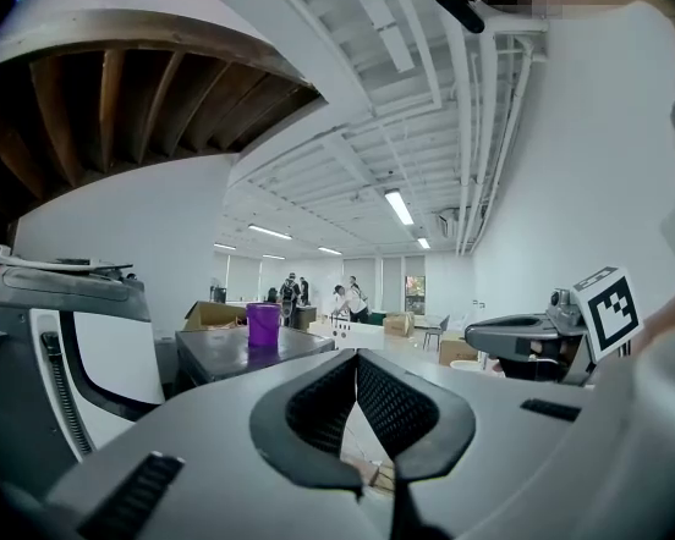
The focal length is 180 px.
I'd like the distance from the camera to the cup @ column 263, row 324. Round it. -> 0.8 m
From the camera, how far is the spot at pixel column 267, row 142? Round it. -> 1.4 m
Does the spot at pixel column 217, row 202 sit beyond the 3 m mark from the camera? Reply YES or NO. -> NO
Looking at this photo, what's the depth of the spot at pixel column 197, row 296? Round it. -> 1.6 m
